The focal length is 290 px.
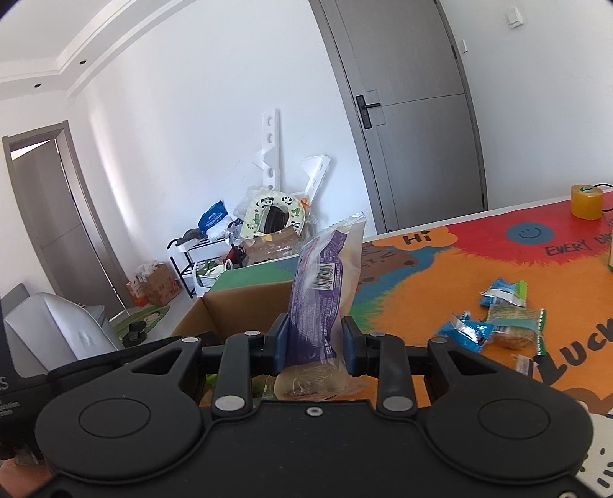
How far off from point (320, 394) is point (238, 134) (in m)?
2.007

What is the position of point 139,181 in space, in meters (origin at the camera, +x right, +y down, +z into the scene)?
(-1.506, -0.621, 2.075)

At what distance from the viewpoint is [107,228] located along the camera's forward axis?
86.59 inches

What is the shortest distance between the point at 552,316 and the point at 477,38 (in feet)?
5.370

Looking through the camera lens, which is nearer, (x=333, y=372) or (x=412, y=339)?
(x=333, y=372)

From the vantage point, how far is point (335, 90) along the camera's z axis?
1.639m

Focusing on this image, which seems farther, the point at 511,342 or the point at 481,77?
the point at 481,77

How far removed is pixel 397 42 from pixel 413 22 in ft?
0.688

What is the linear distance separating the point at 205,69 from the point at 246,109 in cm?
47.5

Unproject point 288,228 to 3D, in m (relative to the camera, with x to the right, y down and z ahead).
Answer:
(-0.160, -0.151, 1.740)

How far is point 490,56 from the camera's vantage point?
1025mm

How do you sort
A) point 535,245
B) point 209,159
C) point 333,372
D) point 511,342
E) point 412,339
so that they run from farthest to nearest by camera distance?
point 209,159 → point 535,245 → point 412,339 → point 511,342 → point 333,372

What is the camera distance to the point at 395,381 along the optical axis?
0.067 metres

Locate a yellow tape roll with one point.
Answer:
(586,201)

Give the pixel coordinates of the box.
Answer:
(237, 310)

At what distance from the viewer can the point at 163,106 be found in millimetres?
1779

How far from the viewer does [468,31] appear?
111.0cm

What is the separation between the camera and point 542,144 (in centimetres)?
90.3

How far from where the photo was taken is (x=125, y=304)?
2.422 meters
